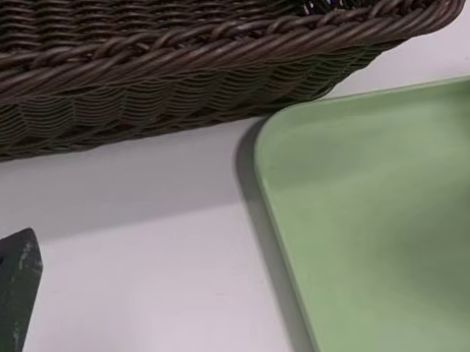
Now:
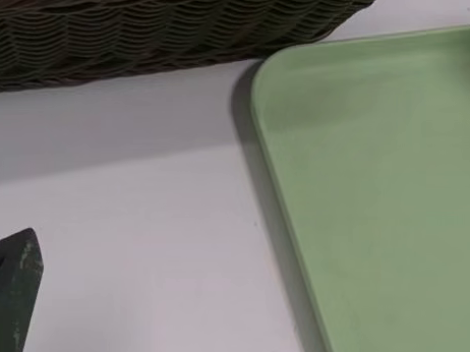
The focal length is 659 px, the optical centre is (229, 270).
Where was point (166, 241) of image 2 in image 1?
[175, 301]
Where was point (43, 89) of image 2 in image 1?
[54, 154]
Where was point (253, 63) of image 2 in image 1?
[256, 121]
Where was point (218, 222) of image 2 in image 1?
[225, 280]
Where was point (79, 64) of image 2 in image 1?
[88, 131]
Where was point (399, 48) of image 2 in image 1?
[398, 101]
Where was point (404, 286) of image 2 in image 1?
[409, 339]
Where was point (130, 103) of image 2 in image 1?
[138, 165]
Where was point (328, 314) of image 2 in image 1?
out of view
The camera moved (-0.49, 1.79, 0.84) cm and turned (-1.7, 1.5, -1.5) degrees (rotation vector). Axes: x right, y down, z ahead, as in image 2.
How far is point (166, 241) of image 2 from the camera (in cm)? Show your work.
Same point in image 1: (175, 301)
Lens distortion: small
With the camera's turn undone = (175, 301) rotated by (1.7, -1.5, 1.5) degrees = (157, 280)
Parallax in y = 280 - 241 = 39 px
Pixels from centre = 280 - 270 = 10 px
Depth = (focal length × move down - pixels from centre × move ahead) / parallax = (659 × 1.79 - 10 × 0.84) / 39 = (1179.61 - 8.4) / 39 = 1171.21 / 39 = 30.0 cm
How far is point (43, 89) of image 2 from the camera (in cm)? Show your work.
Same point in image 1: (54, 154)
Lens distortion: small
With the camera's turn undone = (54, 154) rotated by (1.7, -1.5, 1.5) degrees = (38, 128)
Parallax in y = 128 - 89 = 39 px
Pixels from centre = 128 - 270 = -142 px
Depth = (focal length × move down - pixels from centre × move ahead) / parallax = (659 × 1.79 - (-142) × 0.84) / 39 = (1179.61 - (-119.28)) / 39 = 1298.89 / 39 = 33.3 cm
